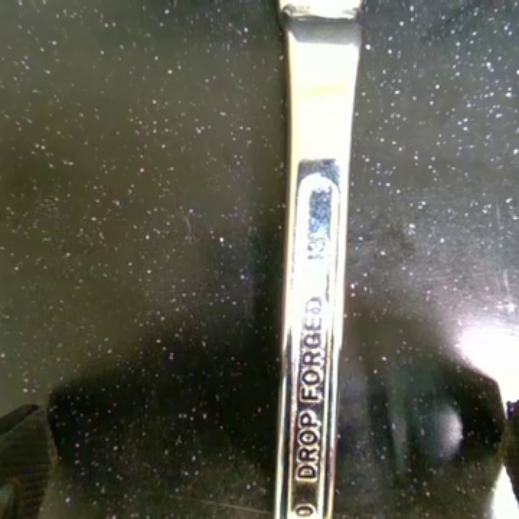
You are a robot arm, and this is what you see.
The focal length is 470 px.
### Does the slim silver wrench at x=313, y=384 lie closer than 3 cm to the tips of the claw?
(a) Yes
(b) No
a

